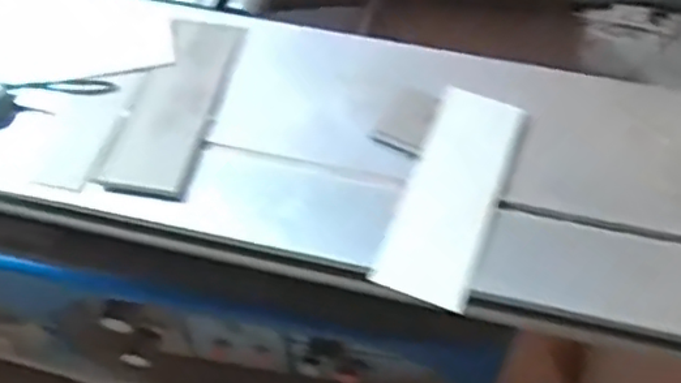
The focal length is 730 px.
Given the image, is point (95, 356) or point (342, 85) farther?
point (95, 356)

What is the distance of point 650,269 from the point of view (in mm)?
779

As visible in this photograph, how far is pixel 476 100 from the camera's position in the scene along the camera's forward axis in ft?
2.99

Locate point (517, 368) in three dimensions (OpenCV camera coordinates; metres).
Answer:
(0.270, 0.270, 1.108)

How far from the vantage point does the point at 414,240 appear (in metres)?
0.80

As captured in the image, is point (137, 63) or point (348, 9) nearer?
point (137, 63)

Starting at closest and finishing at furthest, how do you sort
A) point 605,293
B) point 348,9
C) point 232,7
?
point 605,293, point 232,7, point 348,9

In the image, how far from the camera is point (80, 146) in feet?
2.87

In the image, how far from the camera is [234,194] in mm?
836

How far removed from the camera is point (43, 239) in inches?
35.96

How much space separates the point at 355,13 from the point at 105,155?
57.76 inches

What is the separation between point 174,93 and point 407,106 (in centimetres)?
30.0

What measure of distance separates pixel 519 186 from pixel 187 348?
58.5cm

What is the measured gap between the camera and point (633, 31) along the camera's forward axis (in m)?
2.22

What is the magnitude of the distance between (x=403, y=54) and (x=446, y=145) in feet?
0.51

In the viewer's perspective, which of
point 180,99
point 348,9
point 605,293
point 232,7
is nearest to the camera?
point 605,293

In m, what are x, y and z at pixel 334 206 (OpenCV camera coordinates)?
(-0.007, 0.017, 0.820)

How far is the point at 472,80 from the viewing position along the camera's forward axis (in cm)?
92.4

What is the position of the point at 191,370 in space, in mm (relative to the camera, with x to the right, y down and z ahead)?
(-235, 282, 1141)

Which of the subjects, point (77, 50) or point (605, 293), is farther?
point (77, 50)

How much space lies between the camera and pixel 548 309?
75.0 cm

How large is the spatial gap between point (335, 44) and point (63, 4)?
0.42m

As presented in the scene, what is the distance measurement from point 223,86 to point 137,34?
0.561 ft
